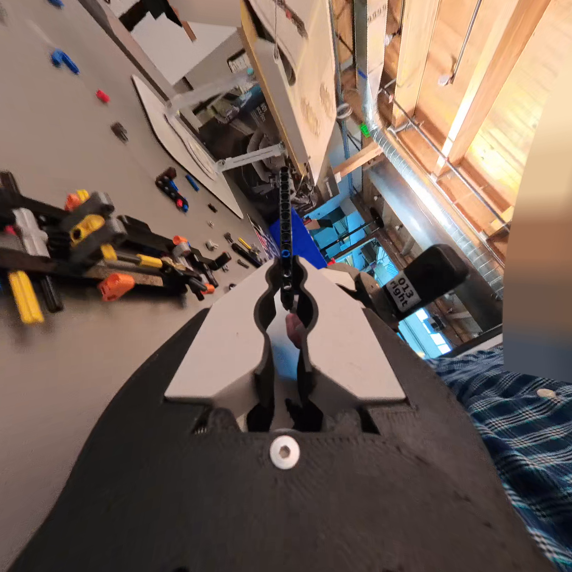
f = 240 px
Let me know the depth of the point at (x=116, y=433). 5.6 cm.
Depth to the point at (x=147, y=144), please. 27.1 cm.
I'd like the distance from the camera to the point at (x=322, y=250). 414.0 cm.
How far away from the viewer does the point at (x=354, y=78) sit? 461.7 cm.
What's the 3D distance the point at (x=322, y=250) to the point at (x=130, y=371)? 413.8 cm.
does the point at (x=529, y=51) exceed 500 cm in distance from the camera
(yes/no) No.
